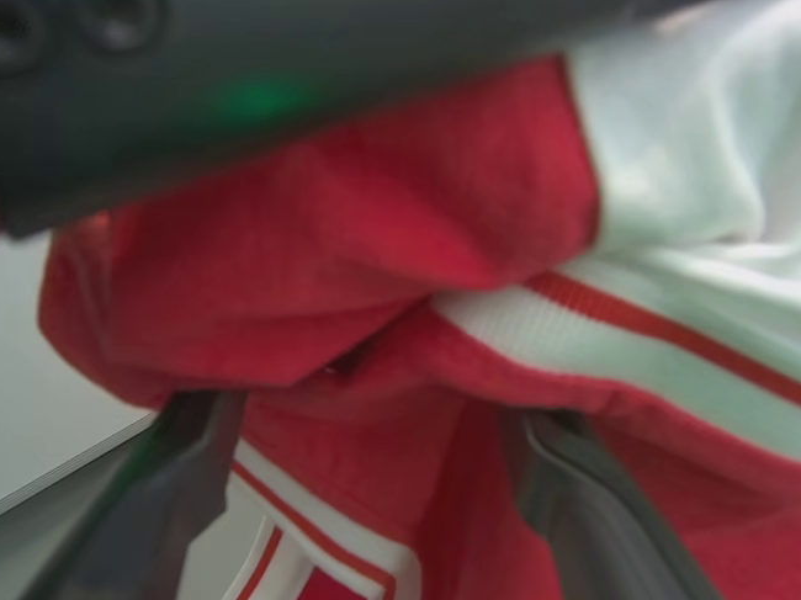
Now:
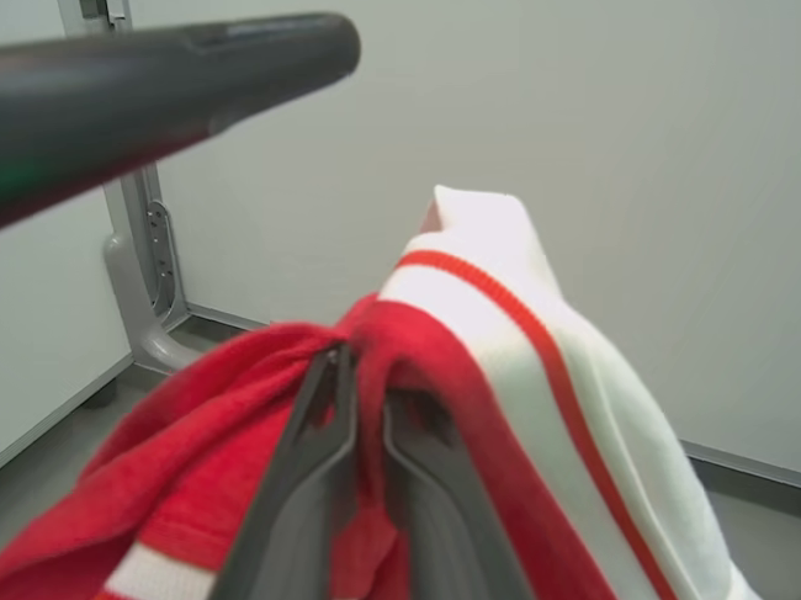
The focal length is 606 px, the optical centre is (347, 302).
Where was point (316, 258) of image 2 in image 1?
hidden
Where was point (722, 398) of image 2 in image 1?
out of view
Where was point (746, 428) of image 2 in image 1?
out of view
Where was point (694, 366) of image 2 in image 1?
out of view
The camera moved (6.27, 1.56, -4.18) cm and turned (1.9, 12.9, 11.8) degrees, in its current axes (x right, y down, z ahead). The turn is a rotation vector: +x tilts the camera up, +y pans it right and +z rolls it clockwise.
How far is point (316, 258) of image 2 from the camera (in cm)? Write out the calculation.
In image 1: hidden, so can't triangulate
Depth ≈ 76.5 cm
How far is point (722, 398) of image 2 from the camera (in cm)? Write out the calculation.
In image 1: out of view, so can't triangulate
Depth ≈ 62.4 cm
